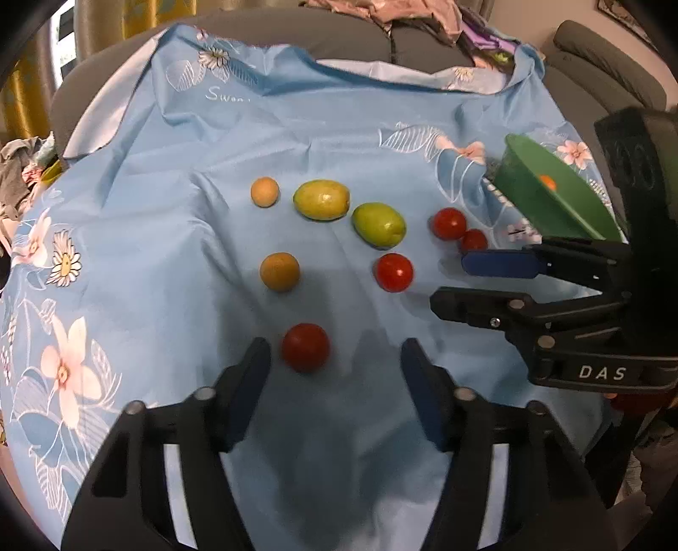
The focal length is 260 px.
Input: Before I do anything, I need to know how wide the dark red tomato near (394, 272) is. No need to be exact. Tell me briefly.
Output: 3 centimeters wide.
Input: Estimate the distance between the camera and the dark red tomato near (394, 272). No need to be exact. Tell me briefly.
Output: 17 centimeters or so.
